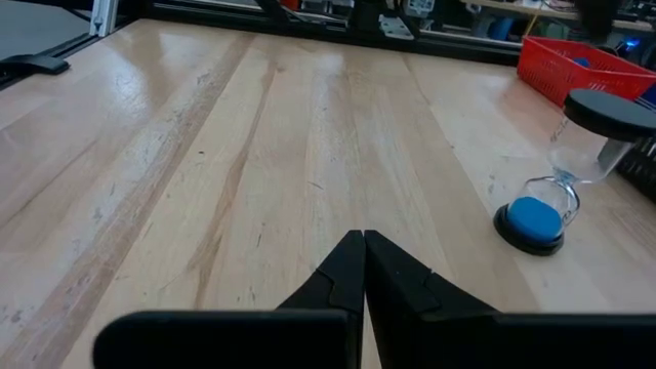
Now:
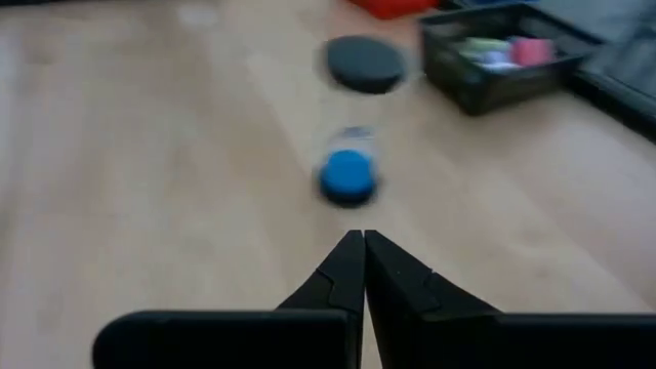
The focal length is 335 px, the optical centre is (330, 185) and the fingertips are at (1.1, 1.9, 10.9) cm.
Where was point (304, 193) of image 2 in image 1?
[483, 228]
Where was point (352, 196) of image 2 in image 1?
[535, 242]
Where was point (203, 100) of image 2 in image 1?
[393, 126]
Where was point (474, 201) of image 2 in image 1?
out of view
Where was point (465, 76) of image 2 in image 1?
out of view
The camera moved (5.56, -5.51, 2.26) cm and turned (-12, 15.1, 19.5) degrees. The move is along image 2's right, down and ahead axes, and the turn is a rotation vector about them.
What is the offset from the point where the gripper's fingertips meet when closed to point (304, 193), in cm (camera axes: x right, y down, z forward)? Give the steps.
In image 1: (483, 228)
Lens distortion: small
Without the rotation = (483, 228) rotated by (12, -15.1, -19.5) degrees = (381, 122)
Shift in x = 381 - 304 = 77 px
Pixels from centre = 381 - 330 = 51 px
Depth = (focal length · move right - pixels from centre · move ahead) / shift = (335 · 5.56 - 51 · 2.26) / 77 = (1862.6 - 115.26) / 77 = 1747.34 / 77 = 22.7 cm
Right of the camera = (x - centre x) · depth / focal length = (304 - 330) · 22.7 / 335 = -1.8 cm
Down from the camera = (y - centre y) · depth / focal length = (193 - 185) · 22.7 / 335 = 0.5 cm
Offset = (right, down, depth) - fingertips = (-1.8, 0.5, 22.7) - (1.1, 1.9, 10.9) = (-2.9, -1.4, 11.8) cm
Would closing now pinch that exact spot? no
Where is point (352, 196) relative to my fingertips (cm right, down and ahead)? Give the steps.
In image 1: (535, 242)
Lens distortion: small
Without the rotation = (535, 242) rotated by (12, -15.1, -19.5) degrees = (425, 120)
Shift in y = 120 - 196 = -76 px
Pixels from centre = 120 - 185 = -65 px
Depth = (focal length · move down - pixels from centre · move ahead) / shift = (335 · (-5.51) - (-65) · 2.26) / (-76) = (-1845.85 - (-146.9)) / (-76) = -1698.95 / (-76) = 22.4 cm
Right of the camera = (x - centre x) · depth / focal length = (352 - 330) · 22.4 / 335 = 1.5 cm
Down from the camera = (y - centre y) · depth / focal length = (196 - 185) · 22.4 / 335 = 0.7 cm
Offset = (right, down, depth) - fingertips = (1.5, 0.7, 22.4) - (1.1, 1.9, 10.9) = (0.4, -1.2, 11.5) cm
Would closing now pinch that exact spot? no
